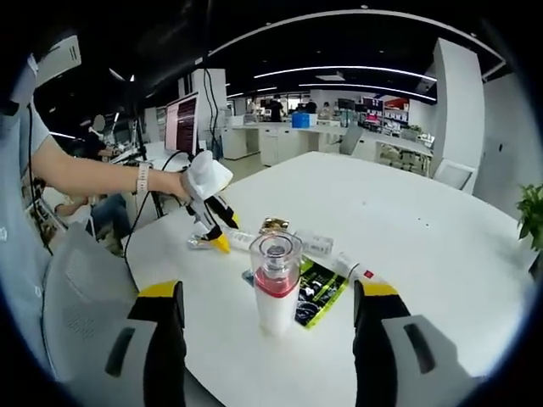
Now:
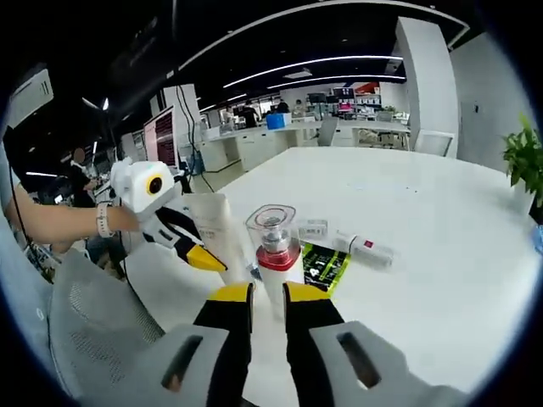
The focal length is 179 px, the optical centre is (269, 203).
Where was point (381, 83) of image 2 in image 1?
[411, 100]
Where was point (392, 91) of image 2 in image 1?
[421, 110]
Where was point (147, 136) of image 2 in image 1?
[169, 115]
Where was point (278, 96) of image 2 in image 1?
[308, 95]
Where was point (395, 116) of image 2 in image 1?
[420, 137]
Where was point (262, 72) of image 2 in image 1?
[295, 69]
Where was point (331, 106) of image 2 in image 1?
[358, 114]
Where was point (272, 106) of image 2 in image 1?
[300, 104]
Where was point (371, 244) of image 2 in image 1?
[371, 275]
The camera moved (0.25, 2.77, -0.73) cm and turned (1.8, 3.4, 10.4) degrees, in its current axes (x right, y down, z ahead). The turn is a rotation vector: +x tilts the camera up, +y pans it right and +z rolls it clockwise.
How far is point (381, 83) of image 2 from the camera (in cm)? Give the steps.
Match in image 1: (411, 100)
Lens distortion: too large to triangulate
Estimated depth ≈ 406.9 cm
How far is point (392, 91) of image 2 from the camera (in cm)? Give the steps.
Match in image 1: (421, 110)
Lens distortion: too large to triangulate
Estimated depth ≈ 397.0 cm
